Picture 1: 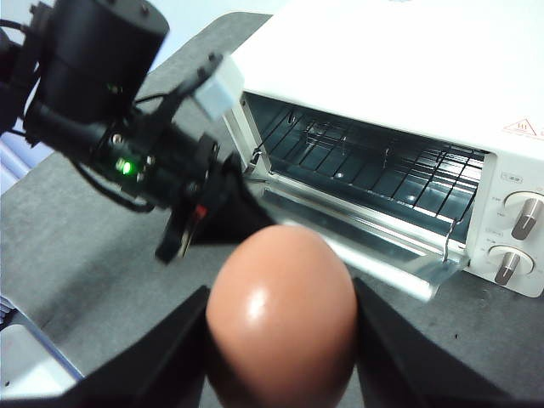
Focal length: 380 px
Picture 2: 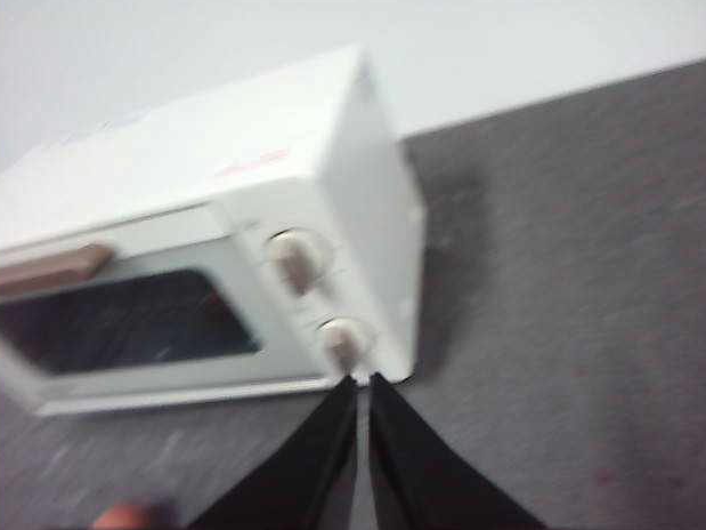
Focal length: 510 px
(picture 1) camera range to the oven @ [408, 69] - 13.6 in
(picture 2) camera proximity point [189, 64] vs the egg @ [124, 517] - the egg @ [124, 517]
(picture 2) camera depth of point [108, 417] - 18.8 in
